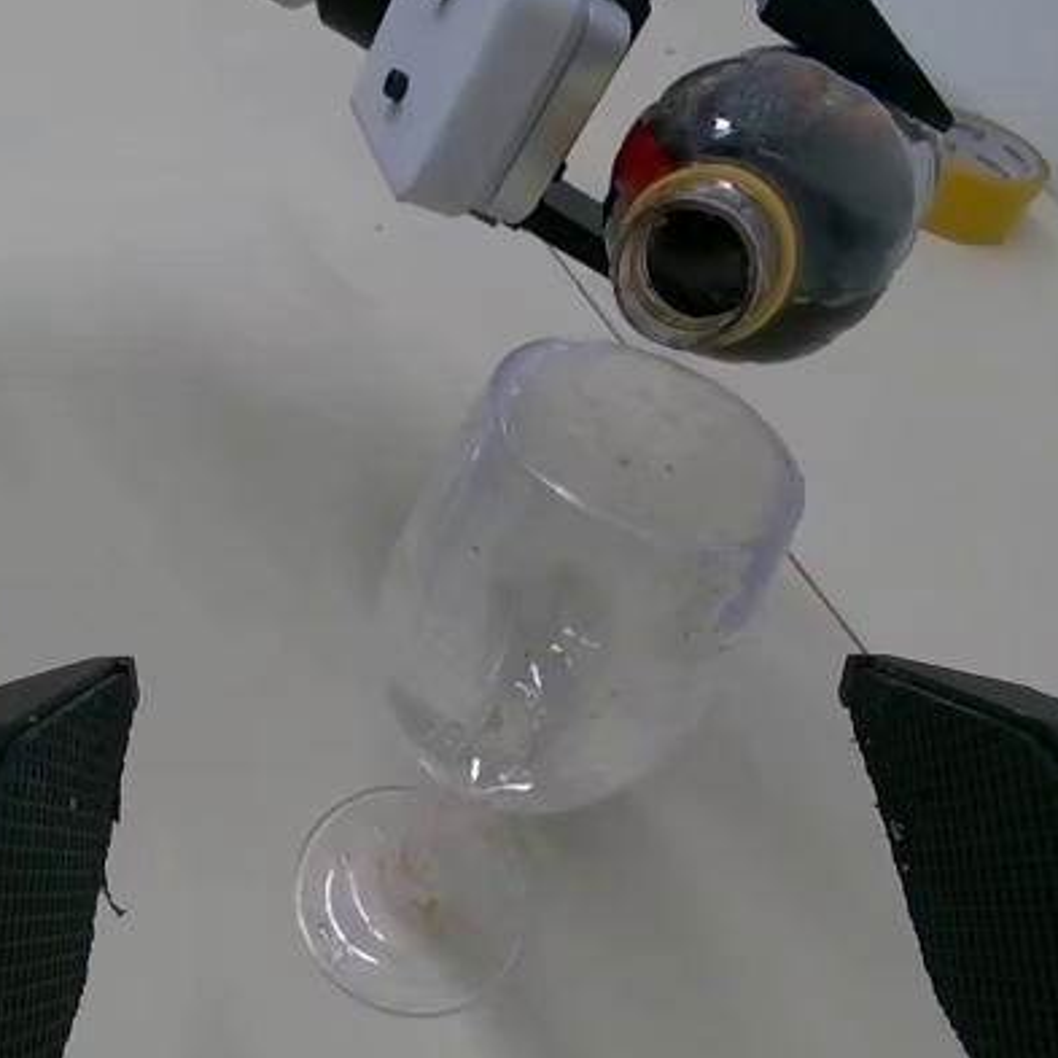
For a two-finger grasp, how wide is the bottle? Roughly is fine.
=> 6 cm
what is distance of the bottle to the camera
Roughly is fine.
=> 18 cm
